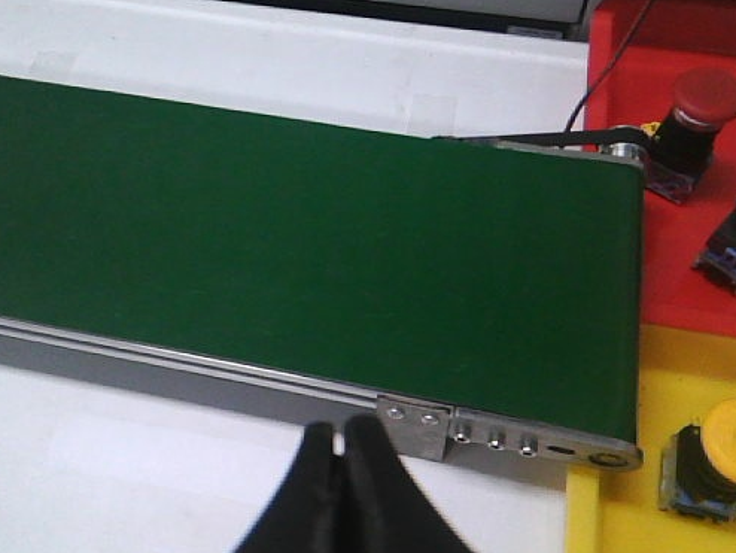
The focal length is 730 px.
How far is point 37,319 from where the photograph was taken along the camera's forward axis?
0.342m

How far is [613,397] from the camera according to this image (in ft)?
1.057

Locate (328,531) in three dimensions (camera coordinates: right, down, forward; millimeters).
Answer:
(-4, 29, 83)

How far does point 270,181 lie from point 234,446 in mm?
141

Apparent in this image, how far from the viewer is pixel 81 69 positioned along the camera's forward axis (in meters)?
0.526

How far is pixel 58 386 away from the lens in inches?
15.82

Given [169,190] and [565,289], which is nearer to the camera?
[565,289]

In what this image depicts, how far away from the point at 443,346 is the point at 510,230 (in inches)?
2.85

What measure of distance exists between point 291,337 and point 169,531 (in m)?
0.119

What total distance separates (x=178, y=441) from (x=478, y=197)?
7.97 inches

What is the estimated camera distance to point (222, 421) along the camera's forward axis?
39.1cm

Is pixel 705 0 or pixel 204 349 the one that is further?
pixel 705 0

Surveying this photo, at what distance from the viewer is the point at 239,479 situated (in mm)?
375

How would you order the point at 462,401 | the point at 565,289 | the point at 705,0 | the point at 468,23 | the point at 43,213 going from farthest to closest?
the point at 468,23 > the point at 705,0 > the point at 43,213 > the point at 565,289 > the point at 462,401

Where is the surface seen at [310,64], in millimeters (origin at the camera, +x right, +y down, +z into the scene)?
(-41, -151, 524)

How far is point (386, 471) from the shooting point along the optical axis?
3.68 inches

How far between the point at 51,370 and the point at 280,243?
6.19 inches

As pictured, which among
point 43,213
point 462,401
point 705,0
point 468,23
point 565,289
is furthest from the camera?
point 468,23

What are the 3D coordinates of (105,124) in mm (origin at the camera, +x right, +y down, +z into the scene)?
(-146, -84, 404)

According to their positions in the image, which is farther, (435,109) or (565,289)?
(435,109)

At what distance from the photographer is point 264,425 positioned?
390 mm

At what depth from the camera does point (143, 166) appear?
38.9 centimetres

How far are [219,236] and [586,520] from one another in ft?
0.714
